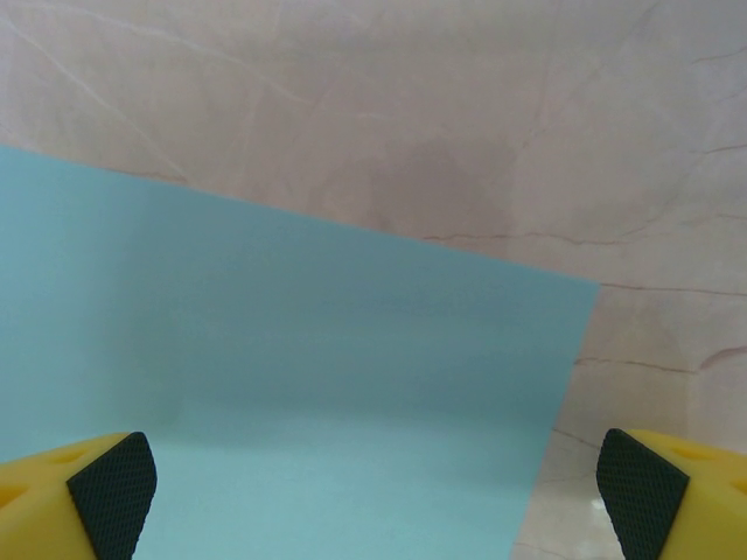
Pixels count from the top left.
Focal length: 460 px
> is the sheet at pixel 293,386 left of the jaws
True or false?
true
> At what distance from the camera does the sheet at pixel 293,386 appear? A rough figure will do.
10 centimeters
